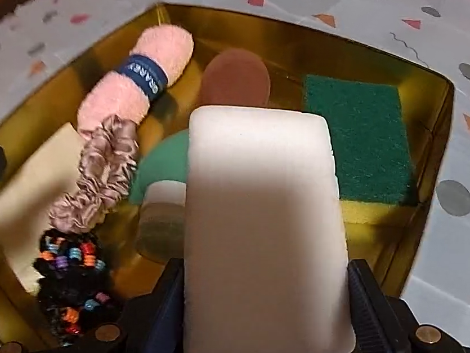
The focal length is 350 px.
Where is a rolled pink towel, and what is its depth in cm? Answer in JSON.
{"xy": [140, 75], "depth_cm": 24.2}
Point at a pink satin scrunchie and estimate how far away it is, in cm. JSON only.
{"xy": [96, 175], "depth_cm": 19.3}
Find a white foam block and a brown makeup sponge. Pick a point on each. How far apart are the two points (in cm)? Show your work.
White foam block: pixel (263, 232), depth ~ 11.2 cm
Brown makeup sponge: pixel (235, 80), depth ~ 22.0 cm
Difference in the image plane ~ 8.2 cm
Depth difference = 22.0 - 11.2 = 10.8 cm
Straight-line distance = sqrt(difference in the image plane**2 + depth difference**2) = sqrt(8.2**2 + 10.8**2) = 13.6 cm
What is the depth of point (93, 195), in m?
0.18
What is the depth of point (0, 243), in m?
0.19
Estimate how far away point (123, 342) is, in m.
0.07
